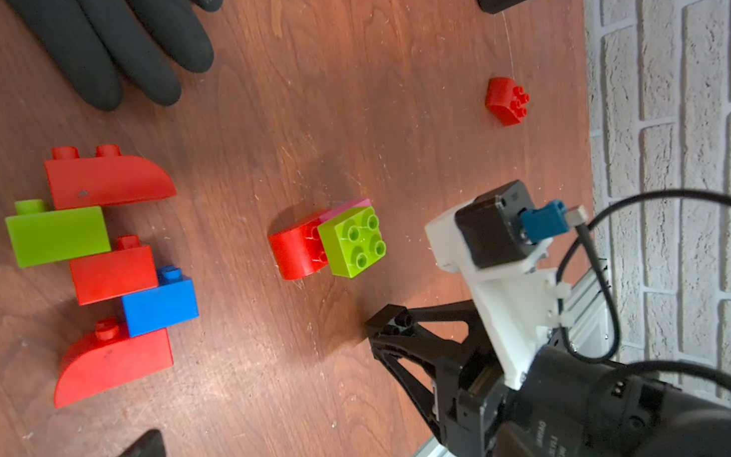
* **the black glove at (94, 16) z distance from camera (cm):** 14.3
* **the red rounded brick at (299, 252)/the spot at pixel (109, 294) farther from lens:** red rounded brick at (299, 252)
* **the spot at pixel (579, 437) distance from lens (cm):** 16.0
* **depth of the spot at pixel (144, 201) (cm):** 16.0
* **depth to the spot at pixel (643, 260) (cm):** 65.4
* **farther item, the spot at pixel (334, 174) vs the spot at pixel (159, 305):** spot at pixel (334, 174)
